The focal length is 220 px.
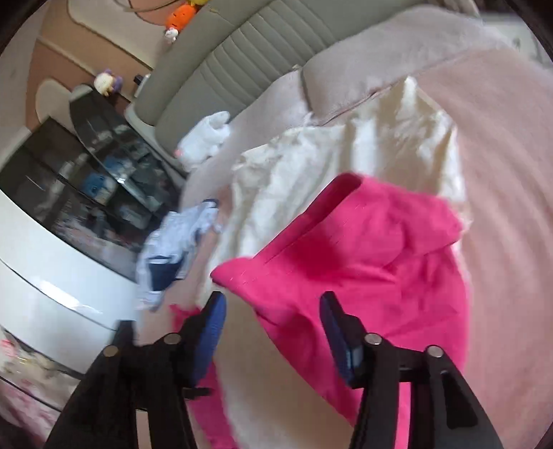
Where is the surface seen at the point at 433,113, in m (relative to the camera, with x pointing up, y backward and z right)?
(0.194, -0.276, 0.267)

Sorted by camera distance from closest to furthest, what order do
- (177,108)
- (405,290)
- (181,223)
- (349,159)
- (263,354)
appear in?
(405,290) < (263,354) < (349,159) < (181,223) < (177,108)

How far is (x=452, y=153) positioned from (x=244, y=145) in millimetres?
589

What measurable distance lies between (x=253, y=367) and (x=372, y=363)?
0.264 meters

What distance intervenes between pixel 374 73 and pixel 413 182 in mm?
355

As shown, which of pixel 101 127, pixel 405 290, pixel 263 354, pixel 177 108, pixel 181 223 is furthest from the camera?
pixel 101 127

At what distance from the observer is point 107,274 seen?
1201 millimetres

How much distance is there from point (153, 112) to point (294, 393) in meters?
1.298

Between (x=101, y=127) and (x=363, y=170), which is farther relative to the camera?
(x=101, y=127)

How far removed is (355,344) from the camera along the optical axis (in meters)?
0.069

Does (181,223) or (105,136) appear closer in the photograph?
(181,223)

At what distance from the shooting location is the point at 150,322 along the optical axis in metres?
0.617

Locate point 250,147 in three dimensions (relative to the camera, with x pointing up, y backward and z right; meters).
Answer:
(0.233, -0.645, -0.079)

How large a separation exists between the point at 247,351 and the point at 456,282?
287 millimetres

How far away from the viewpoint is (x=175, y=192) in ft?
5.968

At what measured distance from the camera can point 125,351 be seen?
5.9 centimetres

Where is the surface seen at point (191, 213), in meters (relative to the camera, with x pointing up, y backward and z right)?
(0.040, -0.727, -0.291)

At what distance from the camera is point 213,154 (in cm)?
87.5

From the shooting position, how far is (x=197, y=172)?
0.889m

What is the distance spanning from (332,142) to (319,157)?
0.155 ft

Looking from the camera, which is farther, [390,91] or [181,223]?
[181,223]

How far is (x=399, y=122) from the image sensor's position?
32.7 cm

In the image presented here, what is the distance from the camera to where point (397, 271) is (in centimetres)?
17.8
